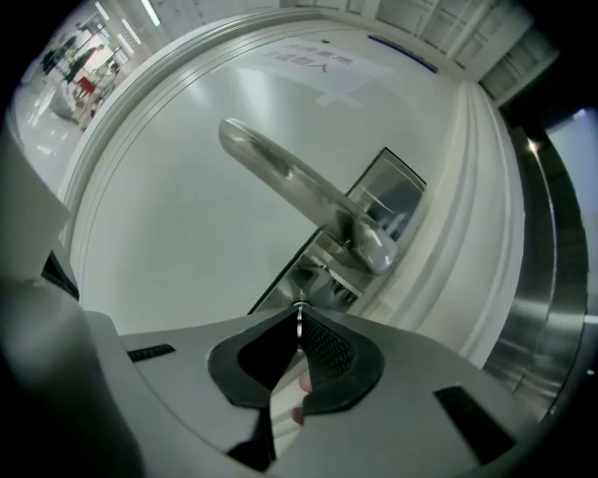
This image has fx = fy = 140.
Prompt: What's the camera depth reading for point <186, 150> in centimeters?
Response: 14.3 centimeters.

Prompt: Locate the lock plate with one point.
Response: <397, 191>

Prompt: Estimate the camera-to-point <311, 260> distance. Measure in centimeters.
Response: 11.7 centimeters.

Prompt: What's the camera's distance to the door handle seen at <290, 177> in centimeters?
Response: 6.5 centimeters.

